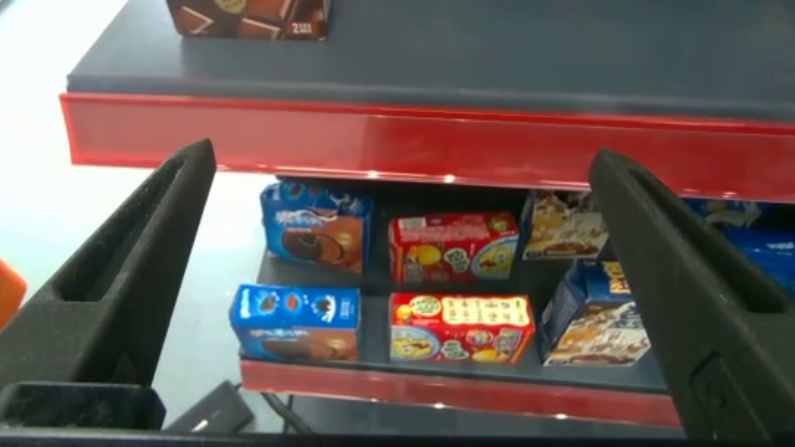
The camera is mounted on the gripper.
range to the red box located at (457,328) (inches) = 19.4
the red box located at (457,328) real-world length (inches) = 5.7
